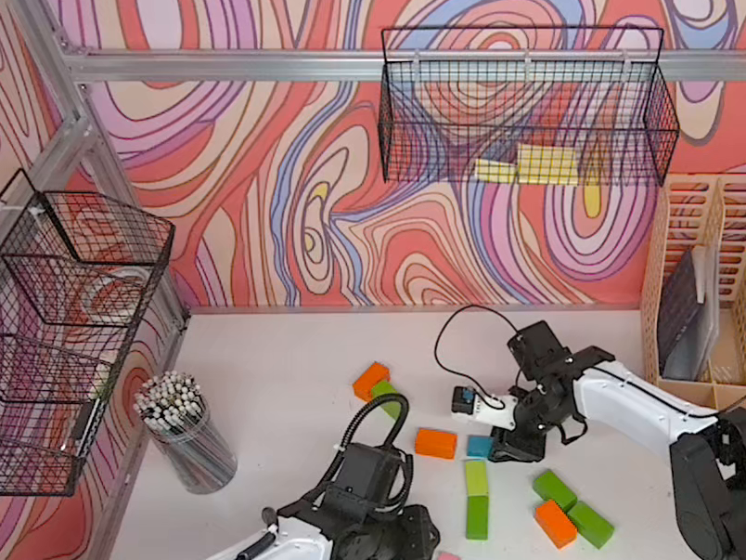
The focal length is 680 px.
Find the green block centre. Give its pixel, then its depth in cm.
(476, 510), 97.3 cm
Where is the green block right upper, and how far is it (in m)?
(548, 485), 0.988 m
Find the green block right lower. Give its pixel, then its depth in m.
(595, 528), 0.954 m
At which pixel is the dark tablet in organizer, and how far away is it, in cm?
(688, 335), 105.5 cm
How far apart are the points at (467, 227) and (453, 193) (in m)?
0.068
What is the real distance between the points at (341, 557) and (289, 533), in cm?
6.5
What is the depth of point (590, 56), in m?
0.910
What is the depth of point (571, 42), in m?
0.925
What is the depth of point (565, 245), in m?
1.177
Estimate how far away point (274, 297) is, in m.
1.249
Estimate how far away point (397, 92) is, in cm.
97.7
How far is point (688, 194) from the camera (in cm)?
110.2
